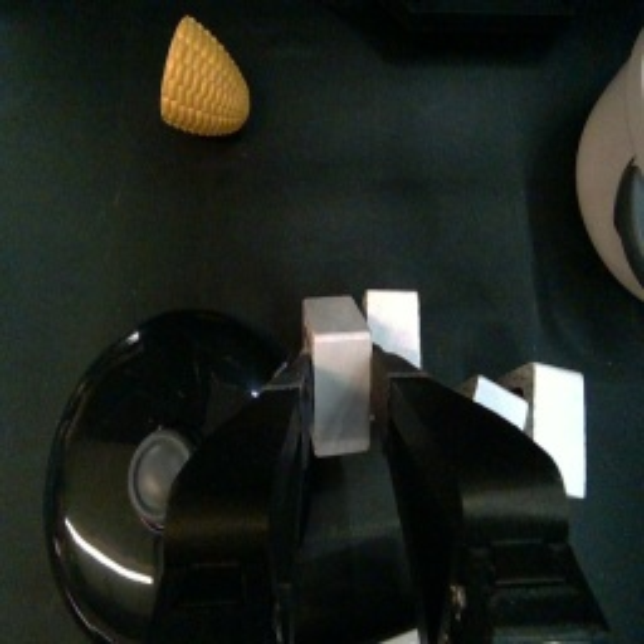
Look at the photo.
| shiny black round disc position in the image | (142, 479) |
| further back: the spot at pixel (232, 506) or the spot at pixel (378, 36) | The spot at pixel (378, 36). |
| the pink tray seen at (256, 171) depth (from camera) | Not in view. |
